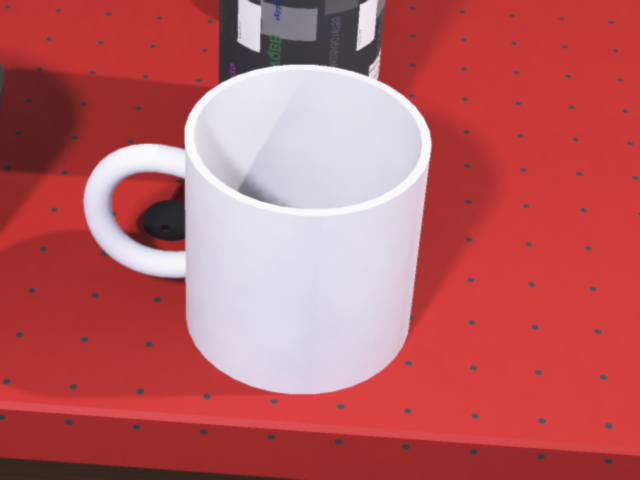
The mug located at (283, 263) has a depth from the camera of five hundred twenty-three millimetres.
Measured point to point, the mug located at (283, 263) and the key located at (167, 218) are one hundred seventeen millimetres apart.
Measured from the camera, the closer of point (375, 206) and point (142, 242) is point (375, 206).
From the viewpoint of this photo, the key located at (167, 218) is six hundred twenty-eight millimetres away.
